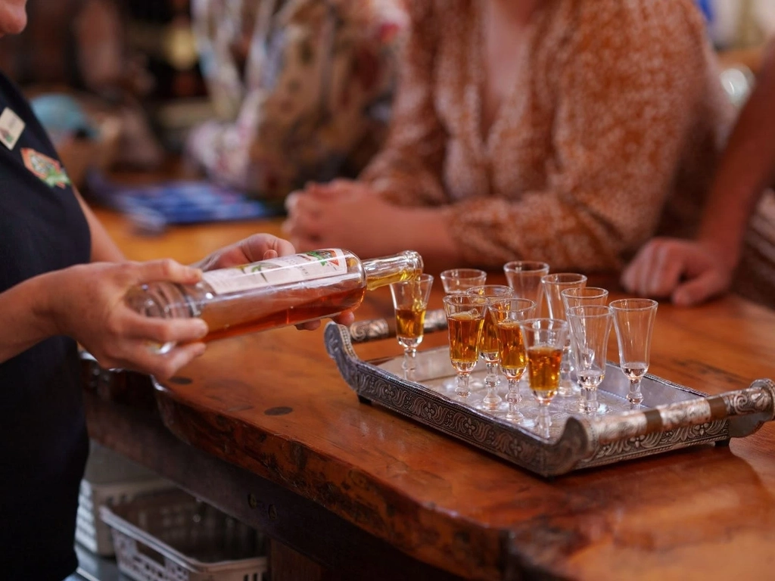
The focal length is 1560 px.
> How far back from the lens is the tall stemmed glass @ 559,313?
About 148.6 centimetres.
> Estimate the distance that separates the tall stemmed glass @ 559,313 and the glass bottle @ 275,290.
About 32.6 centimetres.
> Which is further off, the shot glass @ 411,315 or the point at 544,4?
The point at 544,4.
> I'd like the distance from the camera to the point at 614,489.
About 125.0 centimetres.
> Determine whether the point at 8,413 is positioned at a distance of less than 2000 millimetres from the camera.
Yes.
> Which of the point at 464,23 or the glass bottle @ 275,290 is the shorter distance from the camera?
The glass bottle @ 275,290.
